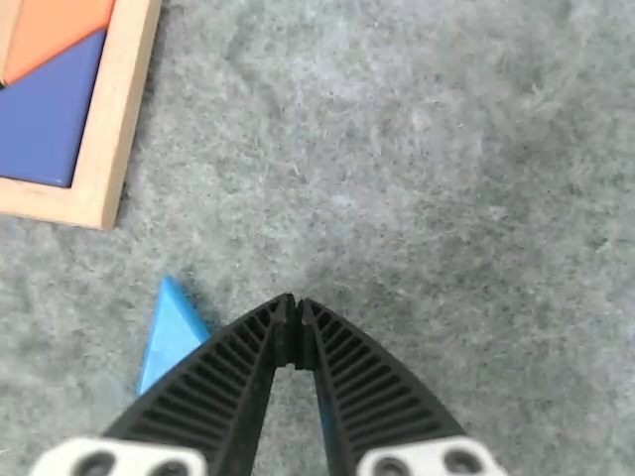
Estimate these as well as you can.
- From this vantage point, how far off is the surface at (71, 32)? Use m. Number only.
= 0.139
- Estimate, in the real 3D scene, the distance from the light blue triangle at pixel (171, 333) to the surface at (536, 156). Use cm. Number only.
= 12.5
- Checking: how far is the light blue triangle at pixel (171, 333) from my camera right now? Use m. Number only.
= 0.129
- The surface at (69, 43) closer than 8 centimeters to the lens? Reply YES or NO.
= NO
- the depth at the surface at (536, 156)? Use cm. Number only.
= 14.5
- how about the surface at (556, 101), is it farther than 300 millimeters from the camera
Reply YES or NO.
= NO
